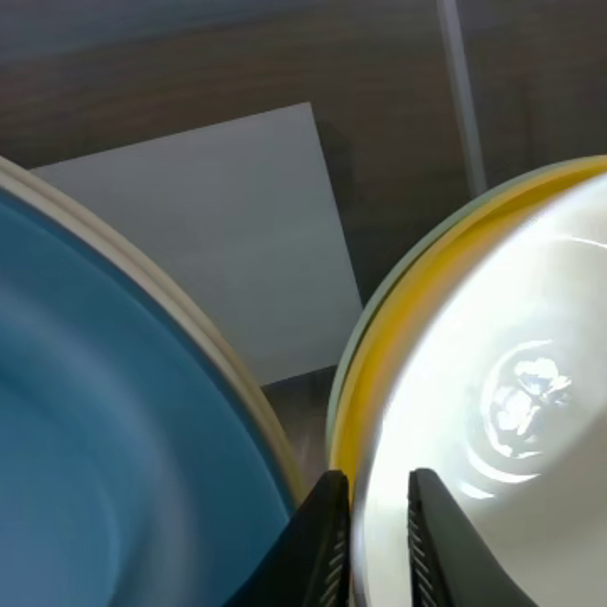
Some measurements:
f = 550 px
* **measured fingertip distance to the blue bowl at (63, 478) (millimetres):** 86
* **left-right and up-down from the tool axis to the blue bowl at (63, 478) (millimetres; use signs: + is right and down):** (-78, 24)
